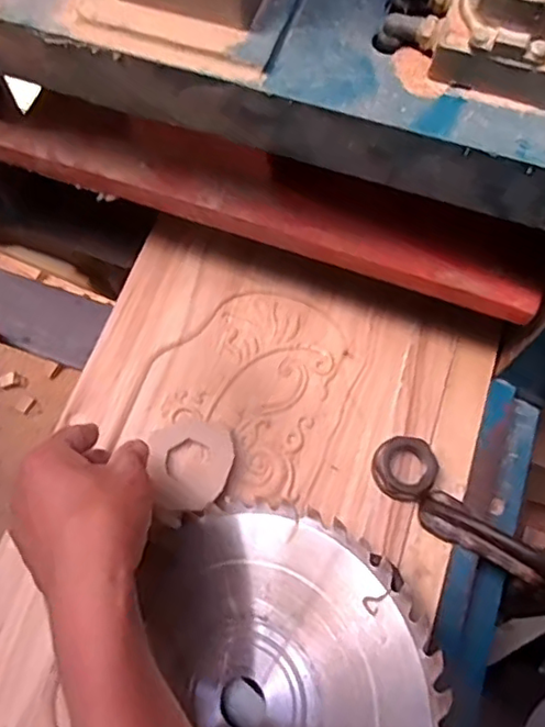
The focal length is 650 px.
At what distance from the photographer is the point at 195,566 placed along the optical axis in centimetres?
45.6

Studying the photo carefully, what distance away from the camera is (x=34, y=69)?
35.9 centimetres

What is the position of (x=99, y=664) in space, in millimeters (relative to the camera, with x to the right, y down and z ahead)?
(-84, 146, 323)

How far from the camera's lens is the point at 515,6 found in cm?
27.6

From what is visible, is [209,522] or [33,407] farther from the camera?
[33,407]

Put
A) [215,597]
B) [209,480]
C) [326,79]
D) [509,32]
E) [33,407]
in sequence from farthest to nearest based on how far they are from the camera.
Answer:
[33,407] > [209,480] > [215,597] > [326,79] > [509,32]

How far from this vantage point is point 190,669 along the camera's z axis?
1.415 feet

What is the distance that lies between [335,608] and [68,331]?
0.341 metres

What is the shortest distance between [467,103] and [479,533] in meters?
0.295

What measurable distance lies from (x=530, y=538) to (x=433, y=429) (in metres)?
0.759

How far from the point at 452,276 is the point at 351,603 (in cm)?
22.0

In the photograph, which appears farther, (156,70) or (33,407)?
(33,407)

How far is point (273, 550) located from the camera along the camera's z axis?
1.436 ft

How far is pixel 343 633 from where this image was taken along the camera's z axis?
40.9 cm

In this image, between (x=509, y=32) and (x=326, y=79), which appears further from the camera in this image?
(x=326, y=79)

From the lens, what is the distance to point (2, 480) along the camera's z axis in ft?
4.585

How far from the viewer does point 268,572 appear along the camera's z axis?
1.427 ft

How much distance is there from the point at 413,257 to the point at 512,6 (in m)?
0.186

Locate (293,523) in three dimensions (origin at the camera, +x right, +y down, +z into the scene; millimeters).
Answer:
(14, 105, 438)

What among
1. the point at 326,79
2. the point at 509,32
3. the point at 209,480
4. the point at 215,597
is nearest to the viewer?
the point at 509,32

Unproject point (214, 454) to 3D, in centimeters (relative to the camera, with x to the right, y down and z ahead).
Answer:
(-4.5, 6.9, 50.7)

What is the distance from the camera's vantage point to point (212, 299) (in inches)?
21.85

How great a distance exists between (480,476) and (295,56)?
34.9 centimetres
